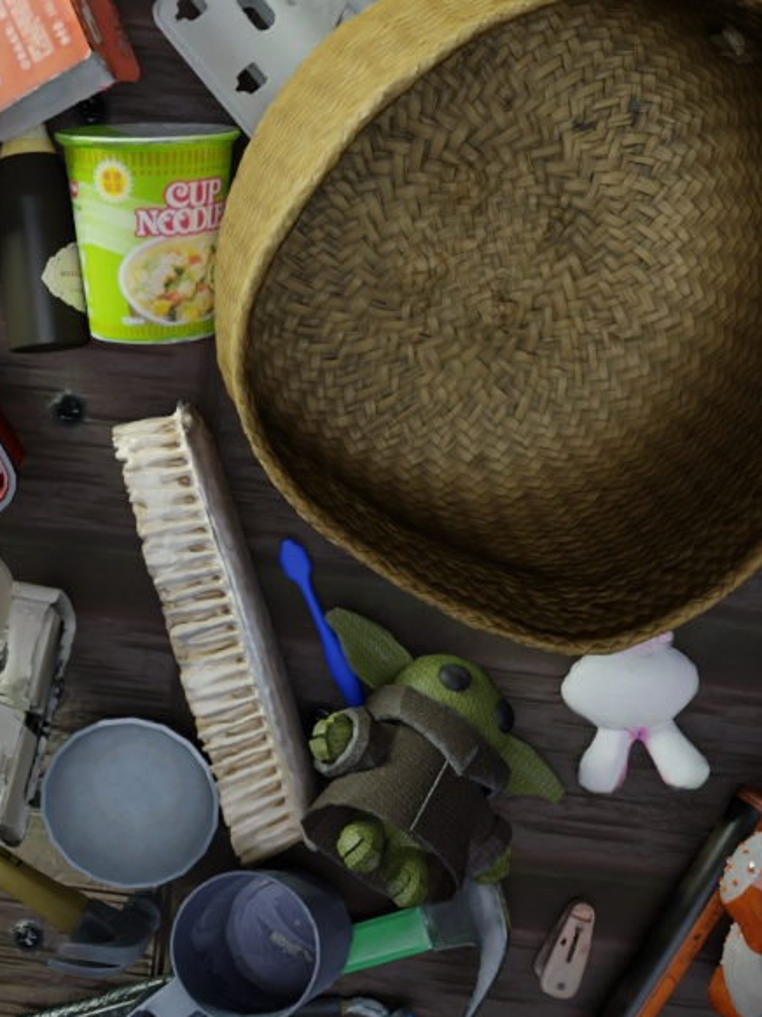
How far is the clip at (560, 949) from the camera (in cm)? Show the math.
Endpoints: (581, 899), (549, 997)
Physical size ~ 6.2 cm
Size in the image = sqrt((581 - 549)**2 + (997 - 899)**2) = 103 px
Focal length ~ 1600 px
Depth = focal length * physical size / size in the image = 1600 * 6.2 / 103 = 96.3 cm
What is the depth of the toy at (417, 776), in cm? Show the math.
Endpoints: (395, 637), (395, 904)
Physical size ~ 14.9 cm
Size in the image = 904 - 637 = 267 px
Depth = focal length * physical size / size in the image = 1600 * 14.9 / 267 = 89.3 cm
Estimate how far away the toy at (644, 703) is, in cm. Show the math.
Endpoints: (671, 633), (671, 787)
Physical size ~ 8.9 cm
Size in the image = 787 - 633 = 154 px
Depth = focal length * physical size / size in the image = 1600 * 8.9 / 154 = 92.5 cm
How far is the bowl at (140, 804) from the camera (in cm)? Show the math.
Endpoints: (40, 804), (219, 805)
Physical size ~ 10.7 cm
Size in the image = sqrt((219 - 40)**2 + (805 - 804)**2) = 179 px
Depth = focal length * physical size / size in the image = 1600 * 10.7 / 179 = 95.6 cm
